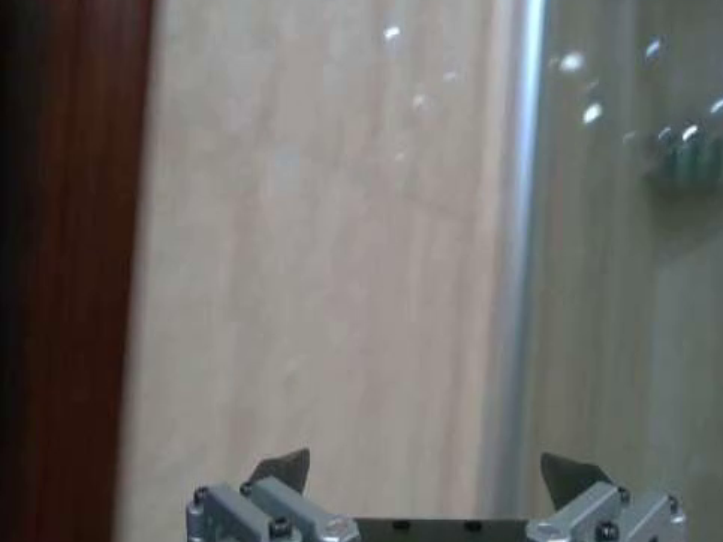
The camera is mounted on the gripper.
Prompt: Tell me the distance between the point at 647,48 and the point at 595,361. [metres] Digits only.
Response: 0.306

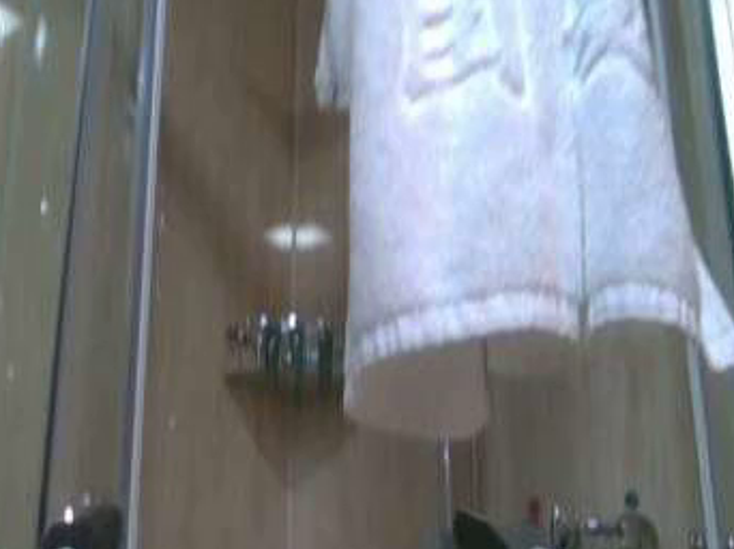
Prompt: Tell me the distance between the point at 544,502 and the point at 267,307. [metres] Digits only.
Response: 0.608

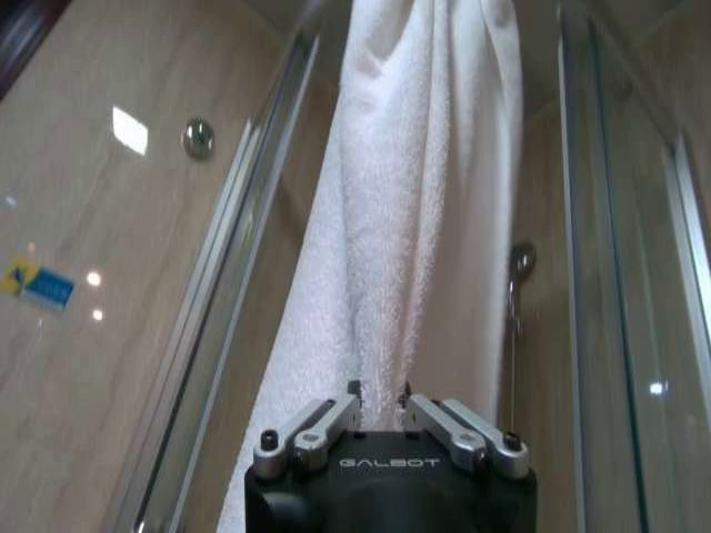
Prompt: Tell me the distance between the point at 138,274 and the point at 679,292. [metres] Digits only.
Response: 1.249

